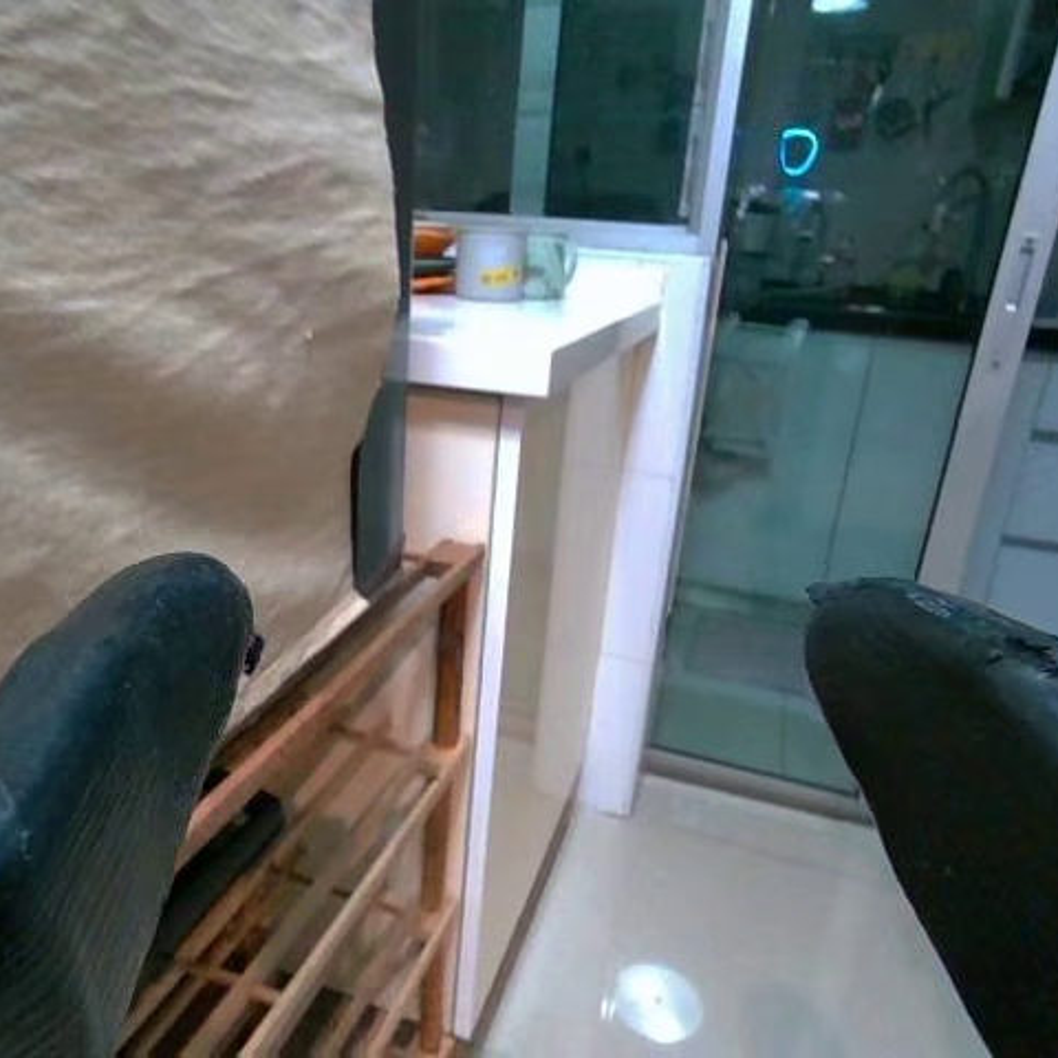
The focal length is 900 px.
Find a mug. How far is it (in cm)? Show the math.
Position in the image: (488, 252)
Opposite edges: (457, 265), (523, 265)
Span in pixels = 523 - 457 = 66 px
Physical span: about 7.5 cm
Depth = focal length * physical span / span in pixels = 900 * 7.5 / 66 = 102.3 cm
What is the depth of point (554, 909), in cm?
113.9
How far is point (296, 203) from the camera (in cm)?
38.6
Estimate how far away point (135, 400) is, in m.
0.321
